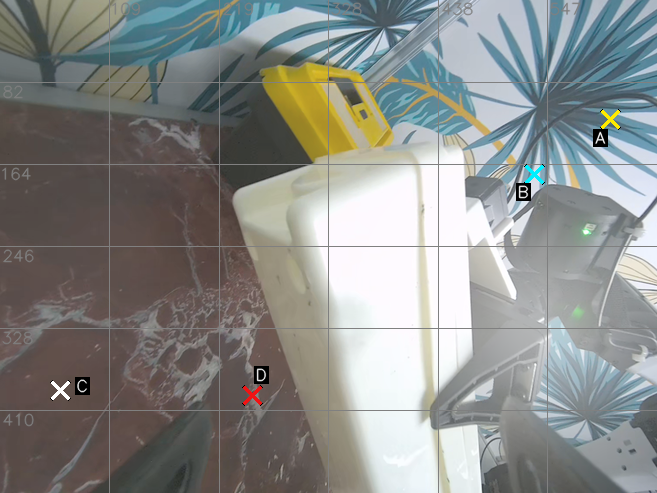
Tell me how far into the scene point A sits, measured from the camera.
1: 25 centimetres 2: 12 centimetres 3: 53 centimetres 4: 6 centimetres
3
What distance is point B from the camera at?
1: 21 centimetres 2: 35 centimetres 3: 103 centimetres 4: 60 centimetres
4
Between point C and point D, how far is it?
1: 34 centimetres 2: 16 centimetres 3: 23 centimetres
2
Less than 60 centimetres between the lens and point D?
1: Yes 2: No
1
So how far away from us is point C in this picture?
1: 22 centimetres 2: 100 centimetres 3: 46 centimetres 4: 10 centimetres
1
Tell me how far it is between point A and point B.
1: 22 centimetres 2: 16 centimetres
2
